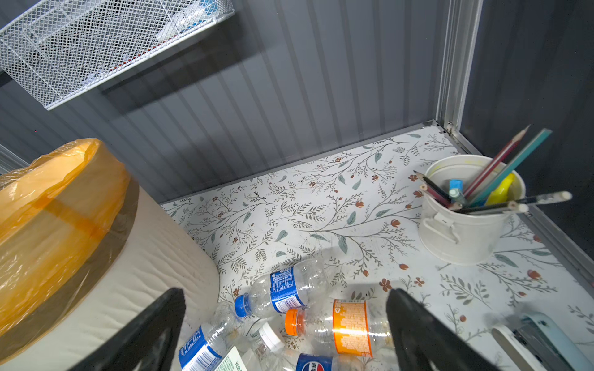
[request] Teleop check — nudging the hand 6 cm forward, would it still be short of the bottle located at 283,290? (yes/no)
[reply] yes
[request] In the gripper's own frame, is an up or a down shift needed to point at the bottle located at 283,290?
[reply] down
